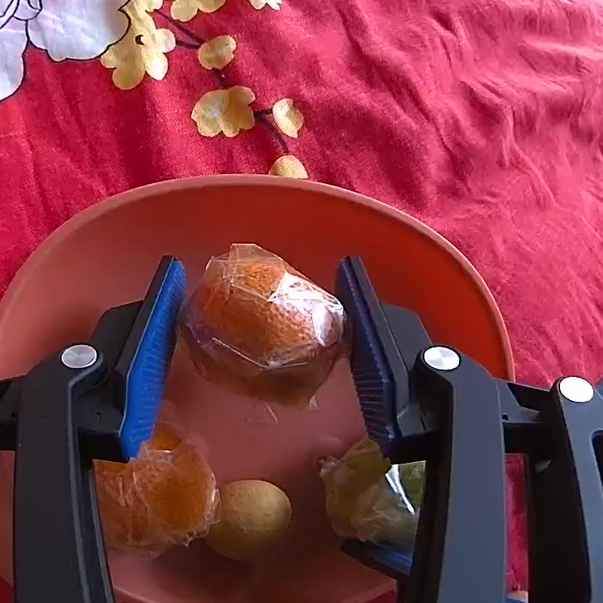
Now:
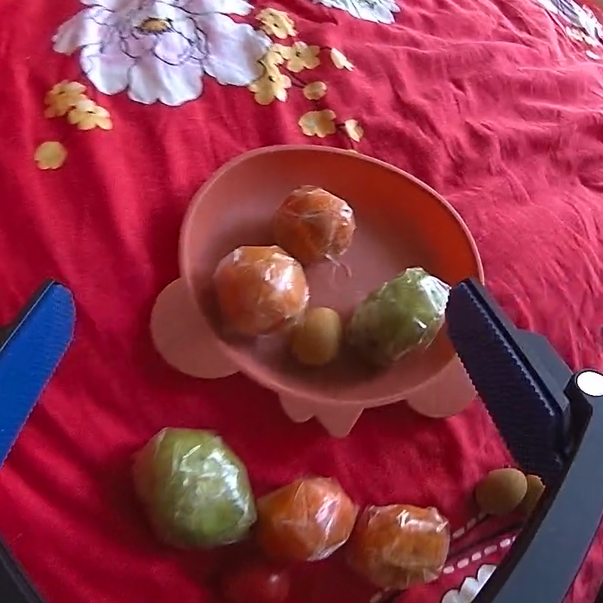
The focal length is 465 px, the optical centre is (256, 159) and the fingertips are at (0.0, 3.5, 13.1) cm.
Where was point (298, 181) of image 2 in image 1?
[192, 241]
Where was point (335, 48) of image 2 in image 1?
out of view
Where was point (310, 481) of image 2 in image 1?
out of view
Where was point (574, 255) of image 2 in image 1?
out of view
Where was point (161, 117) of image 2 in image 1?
out of view
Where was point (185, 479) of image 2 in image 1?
out of view
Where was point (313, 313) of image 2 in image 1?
[235, 493]
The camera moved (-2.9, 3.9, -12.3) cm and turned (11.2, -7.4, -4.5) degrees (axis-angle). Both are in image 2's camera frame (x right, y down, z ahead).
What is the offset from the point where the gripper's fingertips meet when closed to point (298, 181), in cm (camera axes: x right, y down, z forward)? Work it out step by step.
In image 1: (192, 241)
Lens distortion: small
Corrected for the turn = (192, 241) rotated by (-11.2, 7.4, 4.5) degrees = (241, 335)
Parallax in y = 335 - 181 = 154 px
Pixels from centre = 335 - 159 = 176 px
Depth = (focal length * move down - pixels from centre * move ahead) / parallax = (465 * 3.9 - 176 * (-12.3)) / 154 = (1813.5 - (-2164.8)) / 154 = 3978.3 / 154 = 25.8 cm
Right of the camera = (x - centre x) * depth / focal length = (298 - 256) * 25.8 / 465 = 2.3 cm
Down from the camera = (y - centre y) * depth / focal length = (181 - 159) * 25.8 / 465 = 1.2 cm
From the fingertips = (right, down, depth) - fingertips = (2.3, 1.2, 25.8) - (0.0, 3.5, 13.1) = (2.3, -2.3, 12.7) cm
Would closing now pinch that exact spot? no
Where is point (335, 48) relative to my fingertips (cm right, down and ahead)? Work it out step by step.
In image 1: out of view, so can't triangulate
Depth ≈ 32.3 cm
Right of the camera ≈ 5.6 cm
Down from the camera ≈ -7.9 cm
From the fingertips = (right, down, depth) - fingertips = (5.6, -7.9, 32.3) - (0.0, 3.5, 13.1) = (5.6, -11.4, 19.2) cm
Would closing now pinch that exact spot? no
